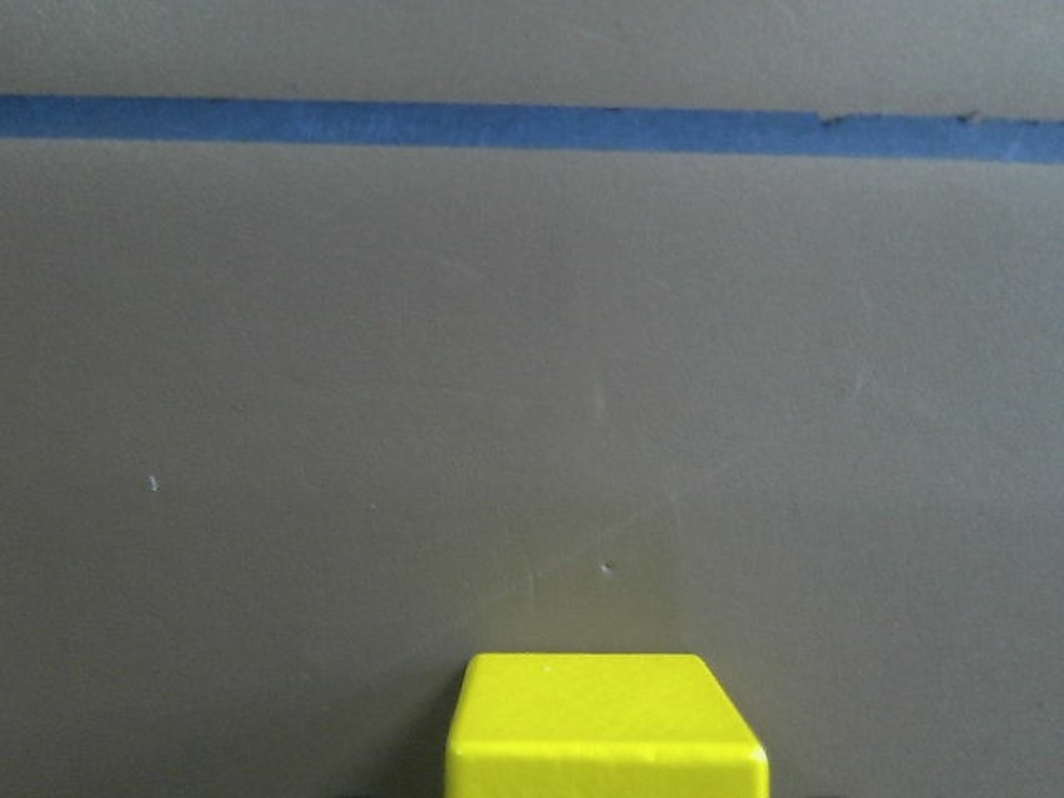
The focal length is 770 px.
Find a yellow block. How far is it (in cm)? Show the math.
Location: (549, 724)
Edges: (453, 725), (747, 725)
Apparent size = 747 - 453 = 294 px
Real size ≈ 4.9 cm
Distance = focal length · real size / apparent size = 770 · 4.9 / 294 = 12.8 cm
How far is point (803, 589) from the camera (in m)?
0.168
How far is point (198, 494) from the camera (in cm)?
16.9
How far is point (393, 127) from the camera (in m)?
0.171
